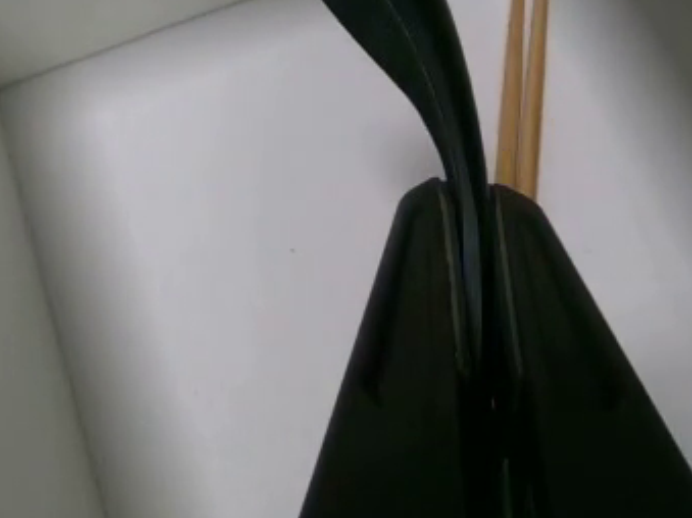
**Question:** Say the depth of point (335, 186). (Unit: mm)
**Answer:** About 229 mm

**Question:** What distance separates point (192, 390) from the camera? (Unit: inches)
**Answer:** About 8.7 in

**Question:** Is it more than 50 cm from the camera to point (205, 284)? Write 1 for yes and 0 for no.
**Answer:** 0

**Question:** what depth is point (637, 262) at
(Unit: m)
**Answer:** About 0.196 m

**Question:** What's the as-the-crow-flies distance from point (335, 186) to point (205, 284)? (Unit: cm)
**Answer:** About 5.4 cm

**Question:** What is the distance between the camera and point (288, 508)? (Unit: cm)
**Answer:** About 20.7 cm

